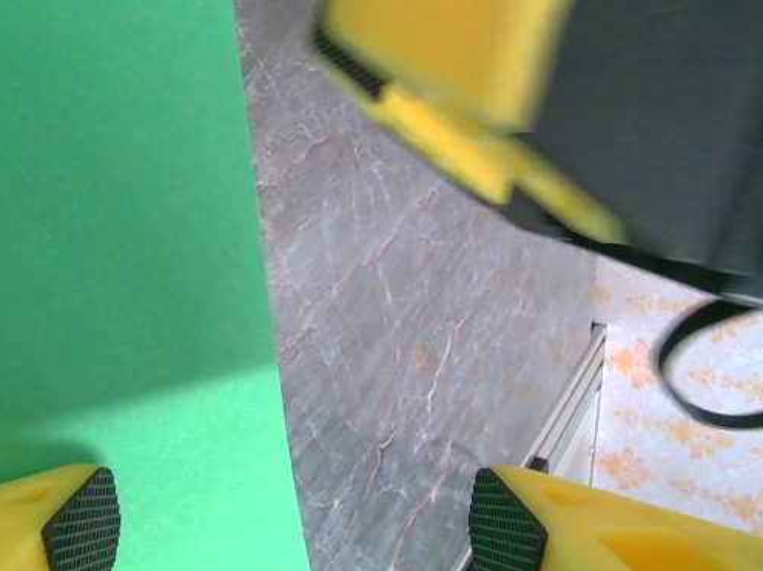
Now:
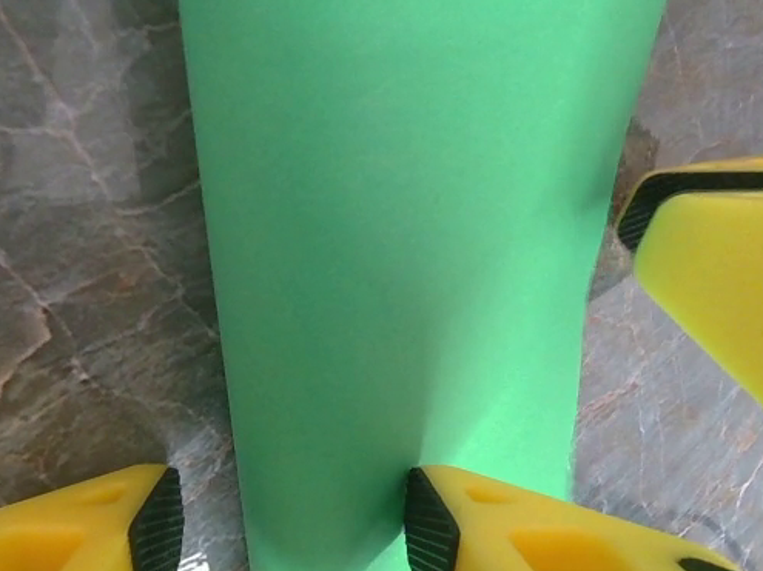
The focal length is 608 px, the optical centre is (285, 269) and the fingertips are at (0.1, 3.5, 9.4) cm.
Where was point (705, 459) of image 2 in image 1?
[389, 379]
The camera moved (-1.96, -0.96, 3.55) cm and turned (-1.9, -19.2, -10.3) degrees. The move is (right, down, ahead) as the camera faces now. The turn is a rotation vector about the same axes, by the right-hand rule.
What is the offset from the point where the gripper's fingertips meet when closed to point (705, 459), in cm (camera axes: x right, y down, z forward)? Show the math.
In image 1: (389, 379)
Lens distortion: small
Without the rotation = (389, 379) rotated by (1.9, 19.2, 10.3) degrees = (595, 408)
Parallax in x = 595 − 705 = -110 px
Pixels from centre = 595 − 285 = 310 px
Depth = (focal length × move right − pixels from centre × move ahead) / parallax = (608 × (-1.96) − 310 × 3.55) / (-110) = (-1191.68 − 1100.5) / (-110) = -2292.18 / (-110) = 20.8 cm
Right of the camera ≈ 14.5 cm
Down from the camera ≈ 6.6 cm
From the fingertips = (right, down, depth) − fingertips = (14.5, 6.6, 20.8) − (0.1, 3.5, 9.4) = (14.4, 3.1, 11.4) cm
Between the fingers? no
